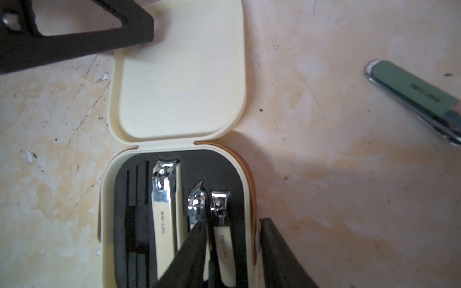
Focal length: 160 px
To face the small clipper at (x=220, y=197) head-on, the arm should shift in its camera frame up.
